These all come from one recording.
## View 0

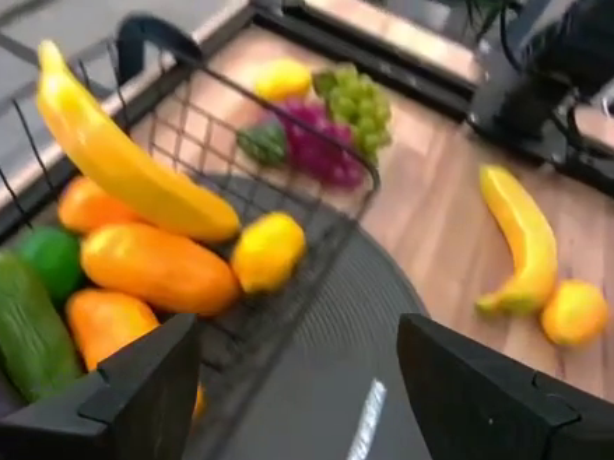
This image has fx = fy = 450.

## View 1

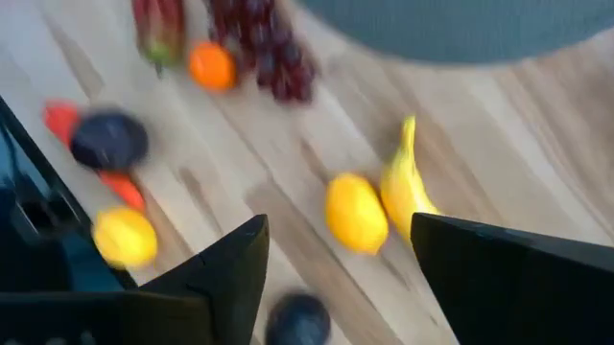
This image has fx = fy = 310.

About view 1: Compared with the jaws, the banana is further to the right in the image.
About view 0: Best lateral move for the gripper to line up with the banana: left.
